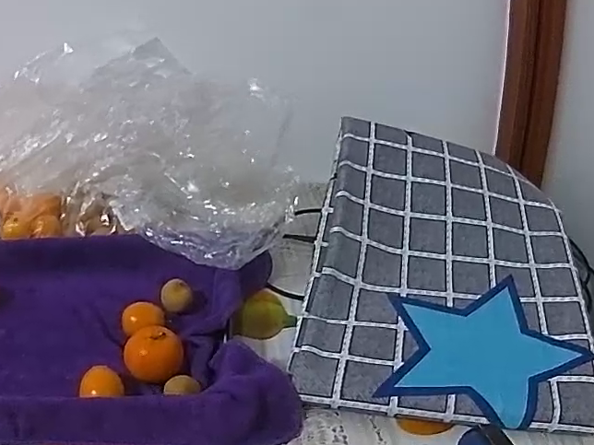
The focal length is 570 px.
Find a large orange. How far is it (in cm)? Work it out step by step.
Pixel: (150, 355)
Opposite edges: (124, 354), (183, 354)
Span in pixels = 183 - 124 = 59 px
Real span ≈ 4.2 cm
Depth = focal length * real span / span in pixels = 570 * 4.2 / 59 = 40.6 cm
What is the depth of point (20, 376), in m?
0.416
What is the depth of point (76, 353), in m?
0.436
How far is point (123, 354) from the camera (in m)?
0.406
